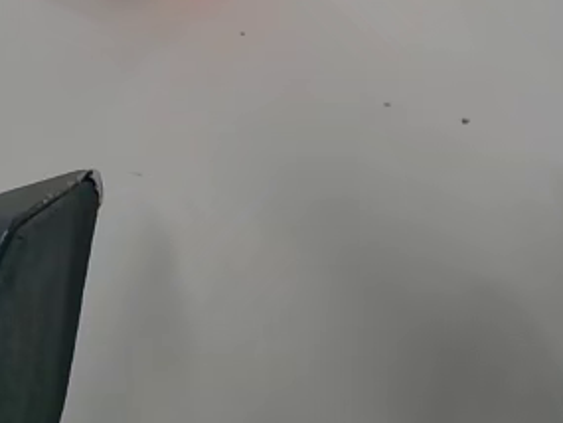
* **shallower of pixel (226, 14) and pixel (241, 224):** pixel (241, 224)
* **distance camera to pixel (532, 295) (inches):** 4
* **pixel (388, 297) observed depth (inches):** 5
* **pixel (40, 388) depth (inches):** 3
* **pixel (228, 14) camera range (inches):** 6
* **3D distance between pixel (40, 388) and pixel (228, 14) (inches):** 4
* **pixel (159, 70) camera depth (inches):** 6
